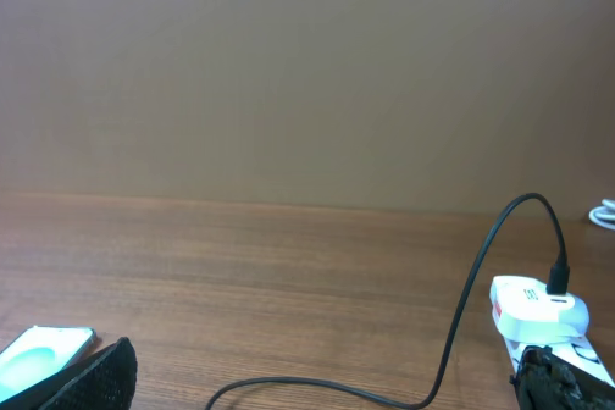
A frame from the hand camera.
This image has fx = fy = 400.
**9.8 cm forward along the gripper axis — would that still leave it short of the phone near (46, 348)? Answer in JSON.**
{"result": true}

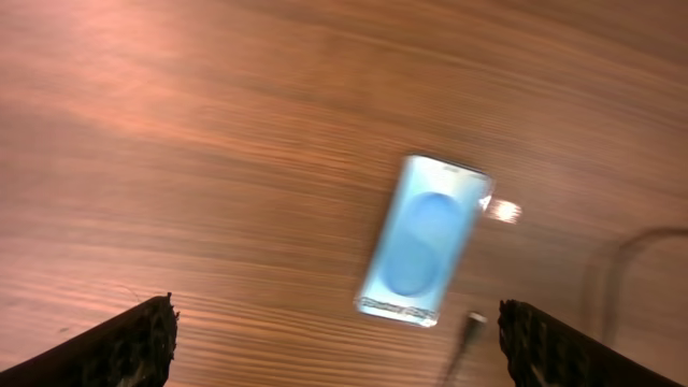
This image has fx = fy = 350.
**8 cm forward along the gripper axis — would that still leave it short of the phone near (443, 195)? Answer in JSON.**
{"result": true}

